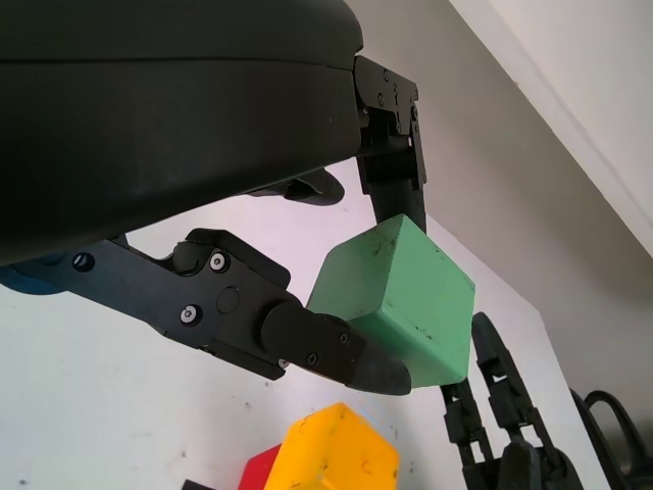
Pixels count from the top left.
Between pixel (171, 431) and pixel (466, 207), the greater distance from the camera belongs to pixel (466, 207).
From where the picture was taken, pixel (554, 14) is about 466 mm away.
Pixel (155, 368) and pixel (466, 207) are 611 mm apart.
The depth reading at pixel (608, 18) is 468 mm.
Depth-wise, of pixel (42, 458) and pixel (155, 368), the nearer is pixel (42, 458).
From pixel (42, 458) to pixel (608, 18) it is 655 mm.
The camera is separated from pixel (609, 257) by 783 mm.
